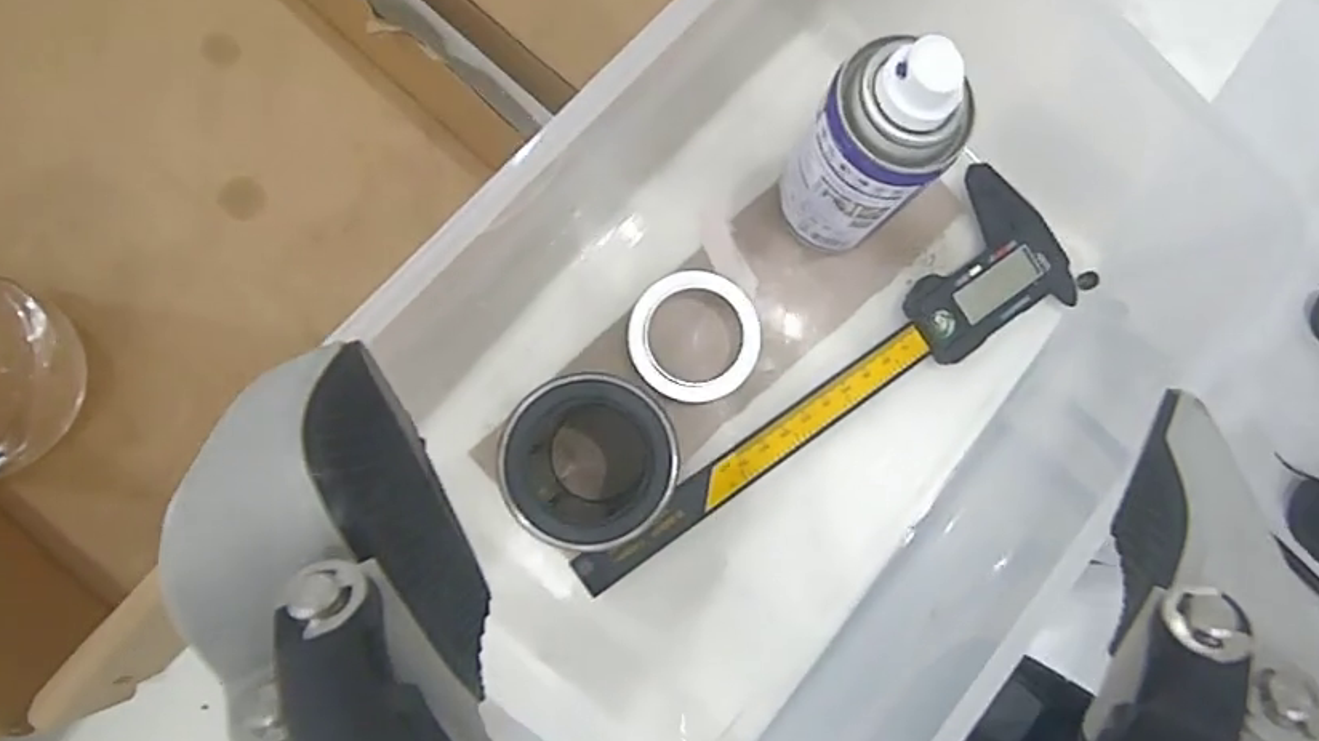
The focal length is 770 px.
How wide is the dark steel bushing, so I know how far to open the claw? No need to be exact. -> roughly 5 centimeters
Taking depth into account, what's the distance between the dark steel bushing @ (586, 461) and the caliper @ (815, 418)? No need to be exact. -> roughly 9 centimeters
What's the range from the camera to the spray can? No need to be exact. -> roughly 22 centimeters
What's the range from the camera to the dark steel bushing? No need to be exact. -> roughly 24 centimeters
